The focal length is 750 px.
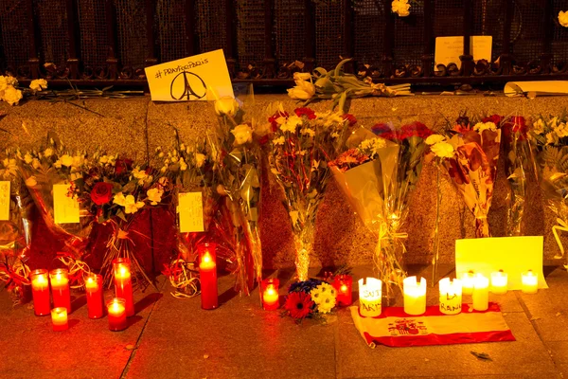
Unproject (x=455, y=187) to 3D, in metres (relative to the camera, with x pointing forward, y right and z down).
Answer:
(4.13, 0.95, -0.01)

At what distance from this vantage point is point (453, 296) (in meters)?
3.67

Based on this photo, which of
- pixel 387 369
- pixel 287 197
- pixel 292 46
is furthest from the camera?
pixel 292 46

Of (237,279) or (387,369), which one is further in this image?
(237,279)

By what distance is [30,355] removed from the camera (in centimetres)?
347

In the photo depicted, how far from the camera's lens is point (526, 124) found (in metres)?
4.14

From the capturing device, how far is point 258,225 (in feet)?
13.1

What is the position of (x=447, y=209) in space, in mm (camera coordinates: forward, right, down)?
(4402, 962, 120)

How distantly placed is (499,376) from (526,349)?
1.01 feet

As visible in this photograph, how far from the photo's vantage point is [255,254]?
159 inches

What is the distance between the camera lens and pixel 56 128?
4289mm

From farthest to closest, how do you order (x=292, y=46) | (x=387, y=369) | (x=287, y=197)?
(x=292, y=46)
(x=287, y=197)
(x=387, y=369)

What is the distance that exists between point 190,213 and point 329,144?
0.82m

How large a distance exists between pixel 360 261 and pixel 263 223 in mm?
631

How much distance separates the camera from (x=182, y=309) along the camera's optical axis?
393 centimetres

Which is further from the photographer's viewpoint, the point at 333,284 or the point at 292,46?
the point at 292,46

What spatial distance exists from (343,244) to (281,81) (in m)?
1.09

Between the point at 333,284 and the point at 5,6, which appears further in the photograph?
the point at 5,6

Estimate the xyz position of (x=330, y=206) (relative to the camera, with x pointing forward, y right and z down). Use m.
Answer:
(4.36, 0.27, 0.10)

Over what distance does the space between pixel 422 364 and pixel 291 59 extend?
231 cm

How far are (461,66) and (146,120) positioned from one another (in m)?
1.98

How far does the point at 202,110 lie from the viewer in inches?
170

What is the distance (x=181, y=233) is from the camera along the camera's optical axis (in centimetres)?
403
